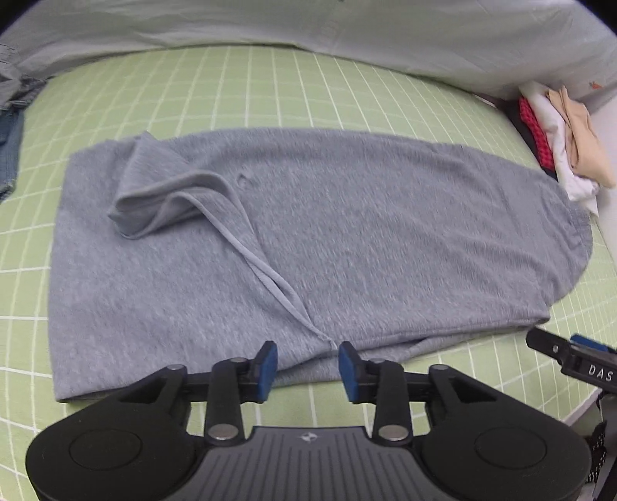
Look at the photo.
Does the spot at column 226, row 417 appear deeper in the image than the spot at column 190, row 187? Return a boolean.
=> false
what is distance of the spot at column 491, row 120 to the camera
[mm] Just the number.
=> 467
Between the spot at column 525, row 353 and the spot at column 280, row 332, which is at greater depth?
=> spot at column 525, row 353
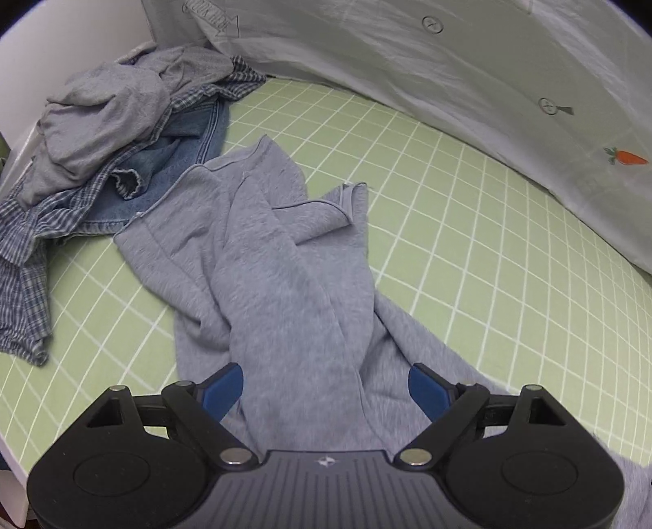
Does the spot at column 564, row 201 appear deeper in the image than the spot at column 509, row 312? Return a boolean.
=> true
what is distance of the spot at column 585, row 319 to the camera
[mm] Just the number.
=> 270
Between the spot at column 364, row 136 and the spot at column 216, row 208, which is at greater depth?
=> spot at column 364, row 136
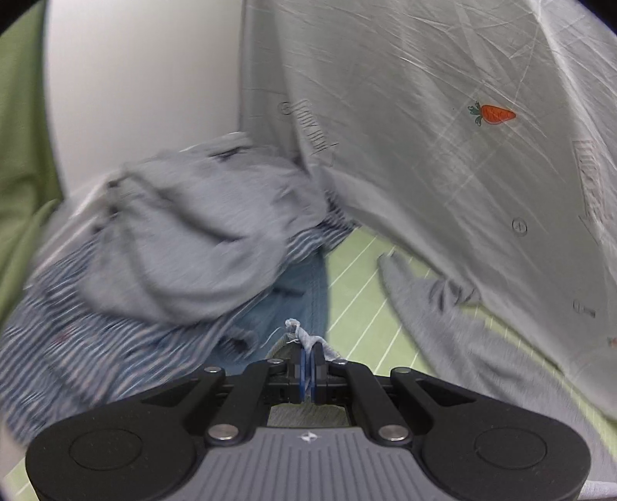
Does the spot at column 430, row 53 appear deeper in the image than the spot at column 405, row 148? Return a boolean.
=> false
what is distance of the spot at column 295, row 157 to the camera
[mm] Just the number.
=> 530
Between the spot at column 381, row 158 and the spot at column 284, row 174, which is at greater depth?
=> spot at column 381, row 158
